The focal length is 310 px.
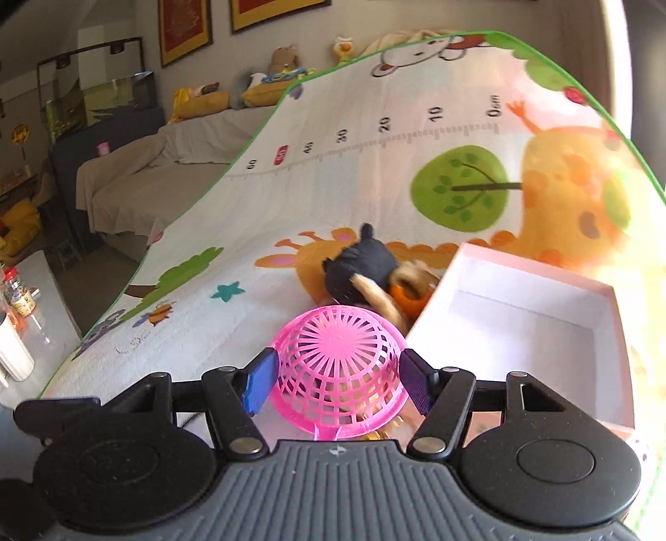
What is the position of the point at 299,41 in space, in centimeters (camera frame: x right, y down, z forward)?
(-18.7, -116.1, 117.0)

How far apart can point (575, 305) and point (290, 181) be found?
1.897ft

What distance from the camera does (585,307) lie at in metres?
0.26

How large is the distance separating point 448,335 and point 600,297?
184mm

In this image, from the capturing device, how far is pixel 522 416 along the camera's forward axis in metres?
0.06

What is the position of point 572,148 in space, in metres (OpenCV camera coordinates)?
(0.340, -0.192, 0.323)

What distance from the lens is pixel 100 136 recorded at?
1.51m

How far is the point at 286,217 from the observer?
2.024 ft

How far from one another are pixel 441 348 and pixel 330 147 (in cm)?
46.4

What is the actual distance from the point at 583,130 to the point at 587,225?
150 millimetres

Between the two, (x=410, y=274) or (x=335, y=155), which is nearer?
(x=410, y=274)

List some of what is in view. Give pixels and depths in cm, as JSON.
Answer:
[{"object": "pink strainer", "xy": [339, 371], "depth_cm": 12.7}, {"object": "white box", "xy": [537, 316], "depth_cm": 30.6}]

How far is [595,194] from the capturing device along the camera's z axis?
1.015ft

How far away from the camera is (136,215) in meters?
1.12

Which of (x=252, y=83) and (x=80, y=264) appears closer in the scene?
(x=252, y=83)

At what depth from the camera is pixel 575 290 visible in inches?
10.49

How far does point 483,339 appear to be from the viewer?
0.29 m
